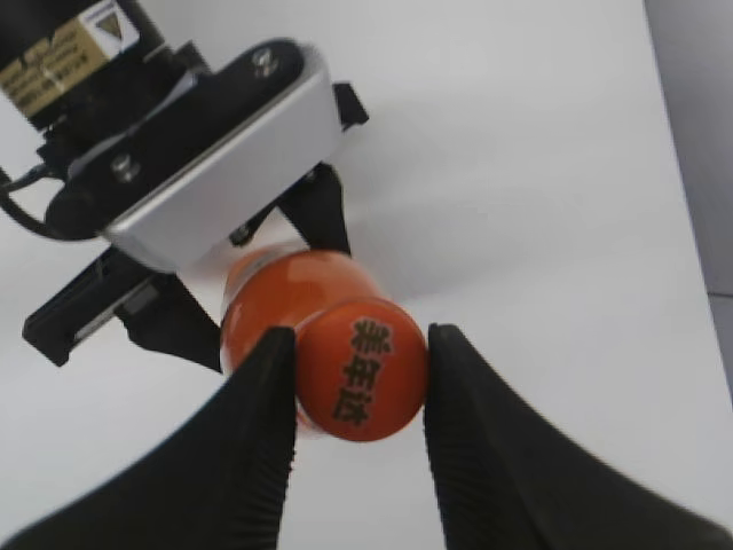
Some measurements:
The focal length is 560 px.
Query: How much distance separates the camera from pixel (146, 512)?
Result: 6.1 centimetres.
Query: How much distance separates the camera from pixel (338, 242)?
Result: 25.1 centimetres.
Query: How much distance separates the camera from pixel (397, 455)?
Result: 36.7 centimetres.
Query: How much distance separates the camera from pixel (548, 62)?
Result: 39.3 centimetres.
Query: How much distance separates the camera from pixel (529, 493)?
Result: 6.5 centimetres.
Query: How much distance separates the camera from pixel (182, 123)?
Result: 14.4 centimetres.
